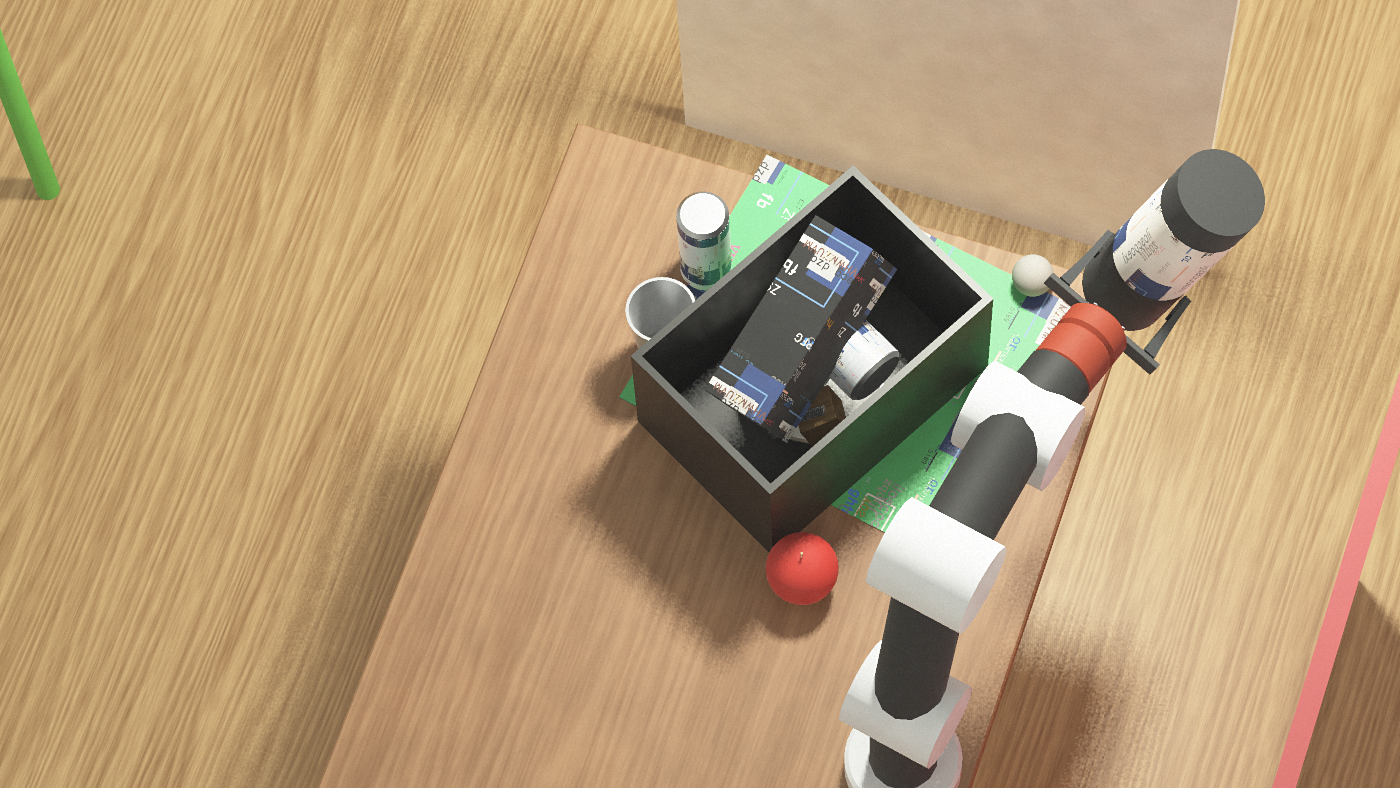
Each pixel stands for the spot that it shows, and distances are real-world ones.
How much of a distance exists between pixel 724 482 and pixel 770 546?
0.084m

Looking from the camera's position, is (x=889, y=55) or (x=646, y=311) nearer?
(x=646, y=311)

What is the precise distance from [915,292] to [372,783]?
742mm

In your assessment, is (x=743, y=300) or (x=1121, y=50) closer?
(x=743, y=300)

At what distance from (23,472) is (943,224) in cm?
111.9

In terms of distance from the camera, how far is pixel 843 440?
4.378 meters

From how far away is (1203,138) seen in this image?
495.0cm

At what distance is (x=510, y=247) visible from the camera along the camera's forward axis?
531.8 centimetres

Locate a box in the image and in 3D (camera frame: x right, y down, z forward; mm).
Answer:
[801, 328], at (98, -64, 4347)

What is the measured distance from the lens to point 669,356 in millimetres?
4449

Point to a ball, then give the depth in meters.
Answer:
[1031,275], 4.551 meters

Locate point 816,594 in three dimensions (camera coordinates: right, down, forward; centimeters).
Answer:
(11.5, 19.8, 442.4)

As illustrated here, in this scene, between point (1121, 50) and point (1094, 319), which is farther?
point (1121, 50)

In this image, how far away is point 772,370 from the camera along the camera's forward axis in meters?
4.347

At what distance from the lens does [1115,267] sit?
14.009 ft

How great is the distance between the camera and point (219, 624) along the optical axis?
5145mm

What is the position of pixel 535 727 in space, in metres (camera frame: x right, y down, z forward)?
(-0.162, 0.329, 4.425)

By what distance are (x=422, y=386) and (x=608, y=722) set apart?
922mm

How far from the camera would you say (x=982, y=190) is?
5.261m
